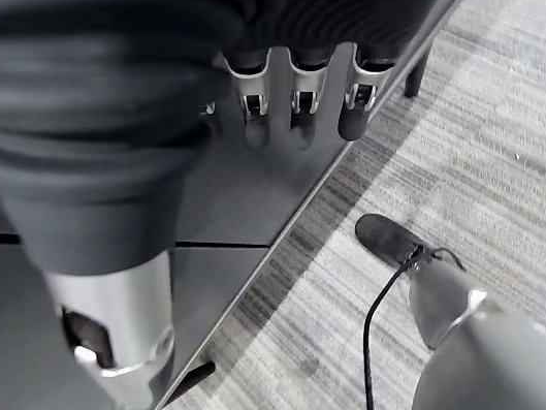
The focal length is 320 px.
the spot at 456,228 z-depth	55.5 centimetres.
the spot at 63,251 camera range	6.0 centimetres.
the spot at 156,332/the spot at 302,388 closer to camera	The spot at 156,332.
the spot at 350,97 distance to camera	15.5 centimetres.
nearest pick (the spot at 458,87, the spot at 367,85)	The spot at 367,85.
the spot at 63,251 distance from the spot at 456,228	60.7 centimetres.
